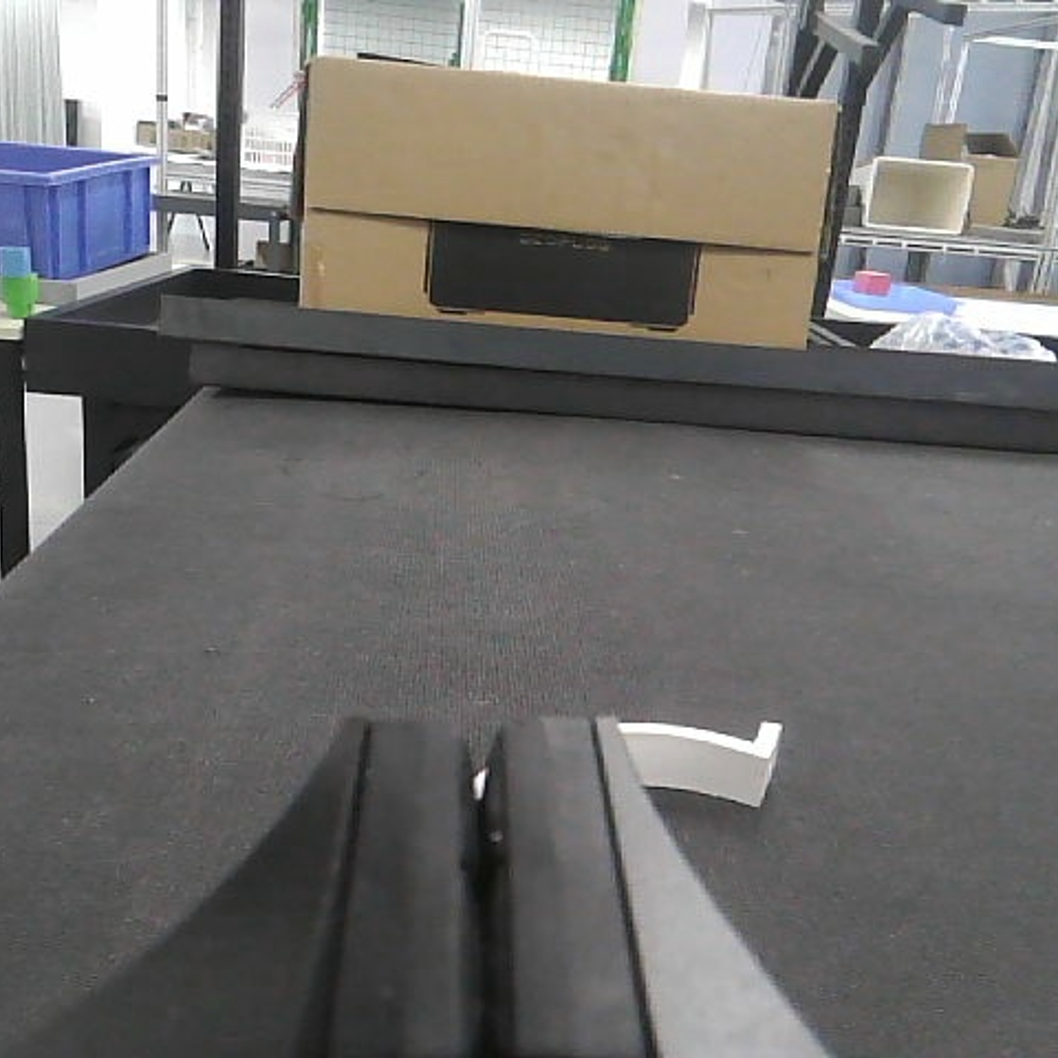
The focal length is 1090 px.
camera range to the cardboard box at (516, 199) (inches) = 37
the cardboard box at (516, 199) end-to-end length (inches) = 18
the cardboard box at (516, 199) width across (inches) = 8
